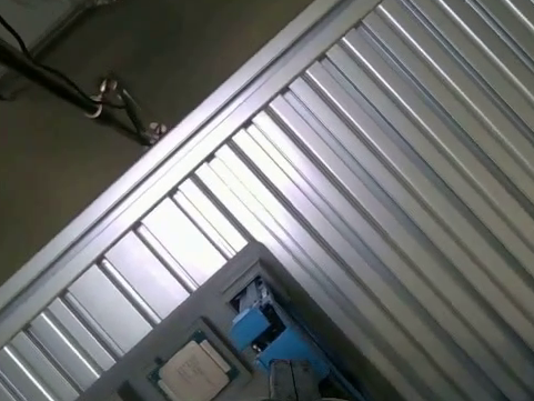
<question>How far does the disk lie from the point of view of this shot? (in centimetres)</question>
<answer>Around 17.8 centimetres.</answer>
<question>Tell me how wide the small square silver chip is. (in centimetres)</question>
<answer>Around 5.0 centimetres.</answer>
<question>Please report the distance between the lens and the small square silver chip. (in centimetres)</question>
<answer>Around 31.6 centimetres.</answer>
